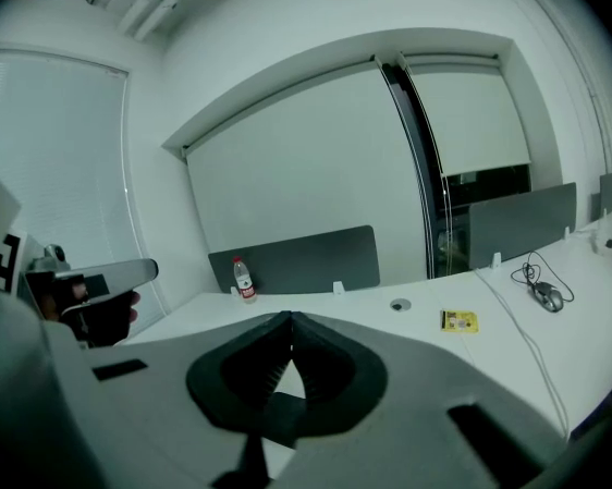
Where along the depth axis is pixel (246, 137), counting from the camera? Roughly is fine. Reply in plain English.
The camera sees pixel (246, 137) at a depth of 744 mm.
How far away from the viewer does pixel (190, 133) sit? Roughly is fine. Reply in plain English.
From the lens, pixel (190, 133) is about 748 mm away.
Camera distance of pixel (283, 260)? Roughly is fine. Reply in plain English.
Pixel (283, 260) is at a depth of 682 mm.
